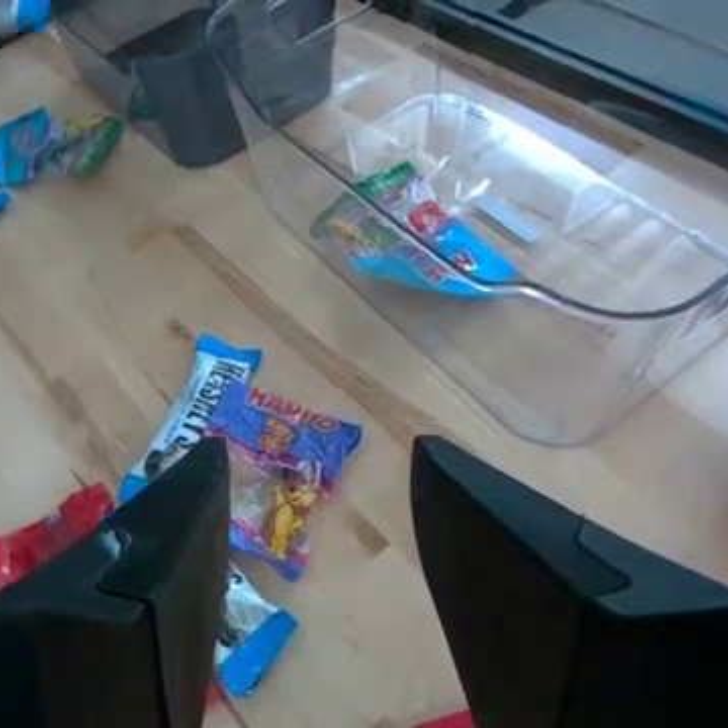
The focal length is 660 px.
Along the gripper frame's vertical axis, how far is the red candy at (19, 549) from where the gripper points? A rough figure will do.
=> 12 cm down
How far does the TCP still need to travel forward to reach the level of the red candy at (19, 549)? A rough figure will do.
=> 14 cm
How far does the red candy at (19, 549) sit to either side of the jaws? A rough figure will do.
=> 12 cm left
